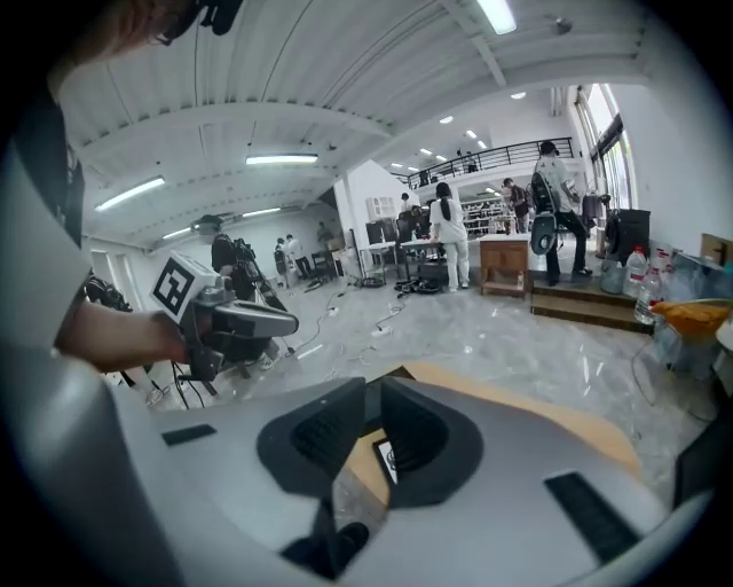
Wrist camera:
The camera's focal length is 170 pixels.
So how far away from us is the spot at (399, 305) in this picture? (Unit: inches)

94.5 inches

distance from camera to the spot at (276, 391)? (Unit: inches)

48.9 inches

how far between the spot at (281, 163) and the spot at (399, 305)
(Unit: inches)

139.7 inches

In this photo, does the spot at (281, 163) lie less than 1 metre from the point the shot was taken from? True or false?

false

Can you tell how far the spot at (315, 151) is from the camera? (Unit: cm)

270.2 centimetres

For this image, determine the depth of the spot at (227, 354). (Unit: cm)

18.6 centimetres

